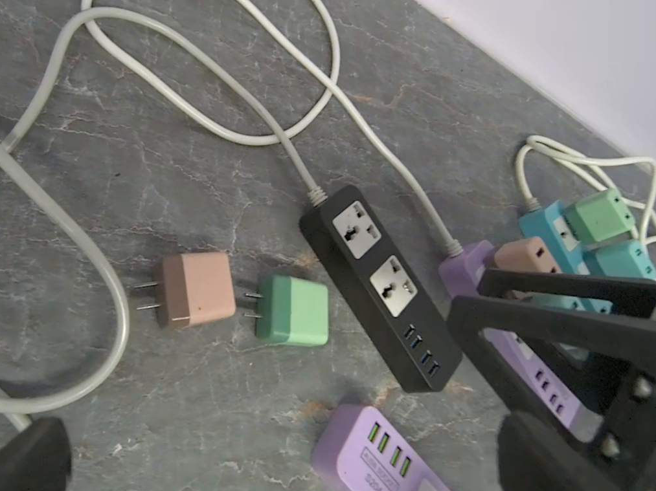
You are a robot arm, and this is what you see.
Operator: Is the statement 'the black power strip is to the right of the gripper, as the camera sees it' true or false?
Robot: True
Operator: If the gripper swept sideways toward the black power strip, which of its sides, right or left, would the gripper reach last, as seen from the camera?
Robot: Right
